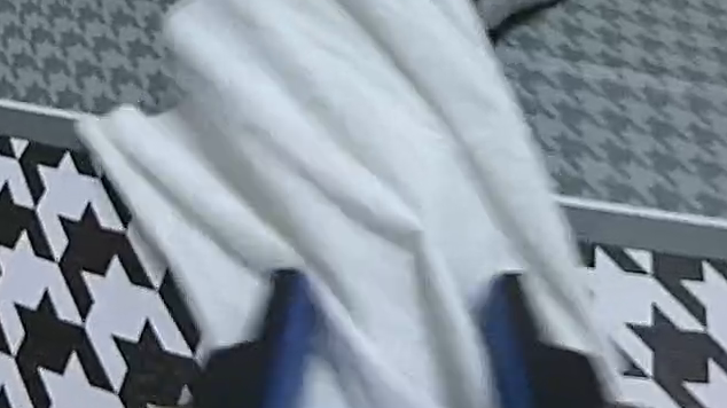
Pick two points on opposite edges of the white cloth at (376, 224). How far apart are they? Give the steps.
Real span ≈ 7.2 cm
Edges: (200, 326), (531, 136)
Span in the image = √((531 − 200)² + (326 − 136)²) = 382 px
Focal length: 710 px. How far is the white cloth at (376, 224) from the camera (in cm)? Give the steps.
Depth = focal length × real span ÷ span in the image = 710 × 7.2 ÷ 382 = 13.4 cm
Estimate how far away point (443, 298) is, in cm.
11.4
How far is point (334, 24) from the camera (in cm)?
13.6
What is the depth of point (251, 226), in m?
0.132
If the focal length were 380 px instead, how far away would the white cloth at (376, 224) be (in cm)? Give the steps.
Depth = focal length × real span ÷ span in the image = 380 × 7.2 ÷ 382 = 7.2 cm
